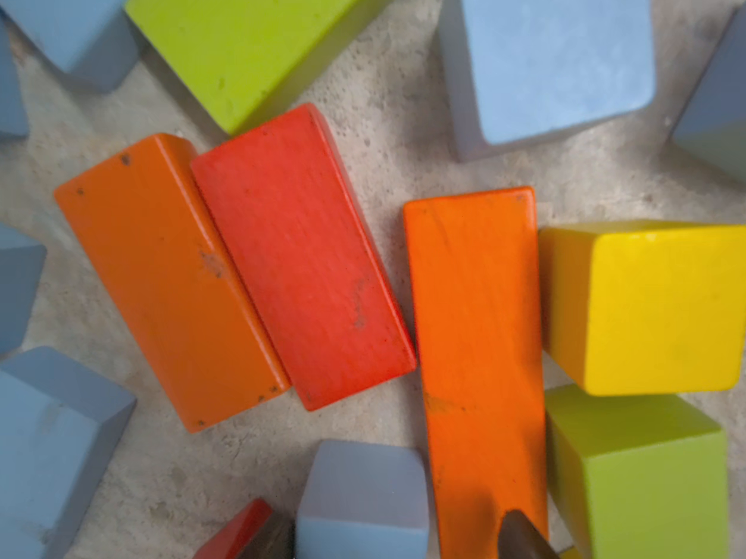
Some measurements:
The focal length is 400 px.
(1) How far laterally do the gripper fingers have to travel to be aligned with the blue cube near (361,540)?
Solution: Estimate: 0.009 metres left.
